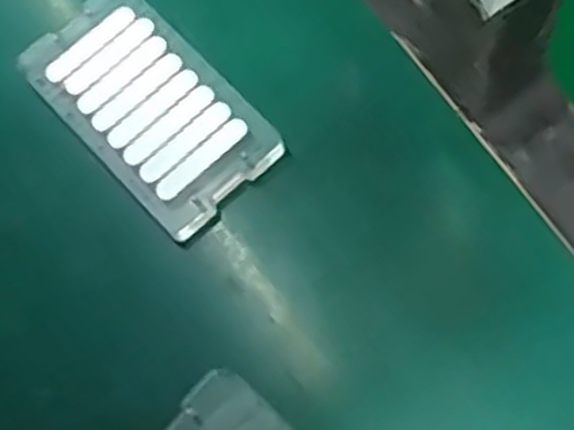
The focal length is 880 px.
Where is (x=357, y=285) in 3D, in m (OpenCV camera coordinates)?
(0.034, 0.033, 0.402)

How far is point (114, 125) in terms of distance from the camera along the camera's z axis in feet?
1.384

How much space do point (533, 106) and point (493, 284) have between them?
8.5cm

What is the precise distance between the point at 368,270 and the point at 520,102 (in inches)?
4.15

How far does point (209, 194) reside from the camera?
1.336 feet

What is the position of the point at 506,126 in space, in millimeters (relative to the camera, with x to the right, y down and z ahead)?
(103, -41, 401)

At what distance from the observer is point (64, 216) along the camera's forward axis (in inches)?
16.59

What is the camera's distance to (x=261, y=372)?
1.247 feet

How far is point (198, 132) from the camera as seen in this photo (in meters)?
0.415

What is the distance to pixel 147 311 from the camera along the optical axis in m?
0.403

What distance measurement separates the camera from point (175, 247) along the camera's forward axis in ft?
1.344

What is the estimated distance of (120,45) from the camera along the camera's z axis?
435 mm

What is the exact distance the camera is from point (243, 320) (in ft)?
1.285

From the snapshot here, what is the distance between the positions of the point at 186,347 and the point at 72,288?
0.206 feet

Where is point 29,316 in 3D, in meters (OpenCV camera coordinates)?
(-0.116, 0.047, 0.412)

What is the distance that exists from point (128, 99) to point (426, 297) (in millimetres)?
168

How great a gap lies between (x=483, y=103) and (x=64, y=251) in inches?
8.05
